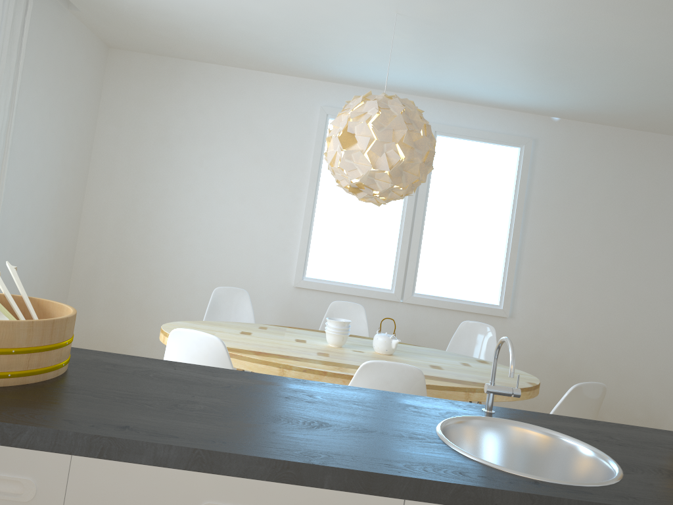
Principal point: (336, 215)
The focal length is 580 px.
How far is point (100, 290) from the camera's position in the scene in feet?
16.3

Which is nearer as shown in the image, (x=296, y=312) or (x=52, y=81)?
(x=52, y=81)

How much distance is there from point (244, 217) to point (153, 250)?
826 mm

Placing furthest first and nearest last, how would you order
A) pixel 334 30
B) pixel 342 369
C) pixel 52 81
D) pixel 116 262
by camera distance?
pixel 116 262, pixel 52 81, pixel 334 30, pixel 342 369

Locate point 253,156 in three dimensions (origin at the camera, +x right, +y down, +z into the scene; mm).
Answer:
(-721, -517, 5048)

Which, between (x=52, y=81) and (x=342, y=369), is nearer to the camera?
(x=342, y=369)

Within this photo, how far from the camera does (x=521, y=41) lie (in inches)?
139

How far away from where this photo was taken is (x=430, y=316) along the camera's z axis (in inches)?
199

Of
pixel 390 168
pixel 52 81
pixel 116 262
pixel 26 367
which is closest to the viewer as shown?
pixel 26 367

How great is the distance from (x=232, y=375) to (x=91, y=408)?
468 millimetres

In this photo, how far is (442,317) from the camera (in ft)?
16.6

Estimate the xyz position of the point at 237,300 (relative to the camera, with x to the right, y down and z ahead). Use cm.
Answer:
(-72, 61, 421)

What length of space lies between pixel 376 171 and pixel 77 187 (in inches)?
115

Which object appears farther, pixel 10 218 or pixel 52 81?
pixel 52 81

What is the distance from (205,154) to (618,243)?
371 cm

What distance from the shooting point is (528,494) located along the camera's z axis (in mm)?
1058

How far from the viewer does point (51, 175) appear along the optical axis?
4317 millimetres

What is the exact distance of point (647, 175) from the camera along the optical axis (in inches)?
204

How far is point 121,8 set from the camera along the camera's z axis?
3998 millimetres

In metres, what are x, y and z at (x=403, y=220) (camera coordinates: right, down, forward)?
(0.58, 0.04, 5.05)

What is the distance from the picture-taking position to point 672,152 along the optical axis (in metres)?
5.19

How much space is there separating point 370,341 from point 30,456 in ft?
9.49

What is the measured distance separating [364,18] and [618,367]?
3.76 meters
